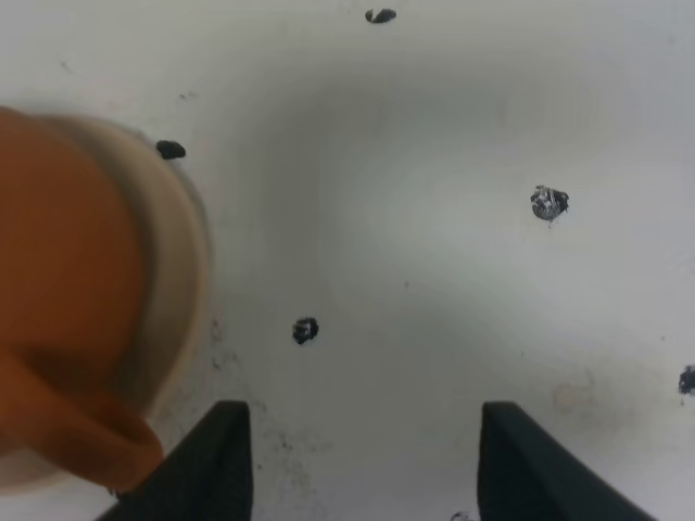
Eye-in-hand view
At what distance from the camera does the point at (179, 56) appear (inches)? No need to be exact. 8 inches
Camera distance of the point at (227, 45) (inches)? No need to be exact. 8 inches
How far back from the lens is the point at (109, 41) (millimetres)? 217 millimetres
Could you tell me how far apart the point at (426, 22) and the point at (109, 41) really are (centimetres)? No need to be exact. 10 centimetres
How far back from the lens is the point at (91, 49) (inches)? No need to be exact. 9 inches
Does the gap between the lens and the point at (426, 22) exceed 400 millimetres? no
